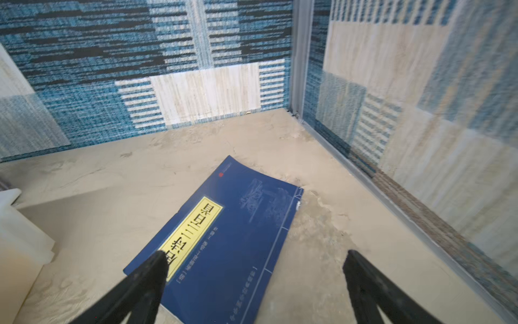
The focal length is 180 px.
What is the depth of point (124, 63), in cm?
38.0
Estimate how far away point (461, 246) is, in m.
0.224
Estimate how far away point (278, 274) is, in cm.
18.9
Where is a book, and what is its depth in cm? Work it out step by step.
Position in the image: (229, 230)
Edges: (183, 205), (269, 279)
Apparent span = √((269 − 183)² + (279 − 205)²) = 113 px
Actual span ≈ 12.9 cm
Distance = focal length × actual span / apparent span = 180 × 12.9 / 113 = 20.5 cm
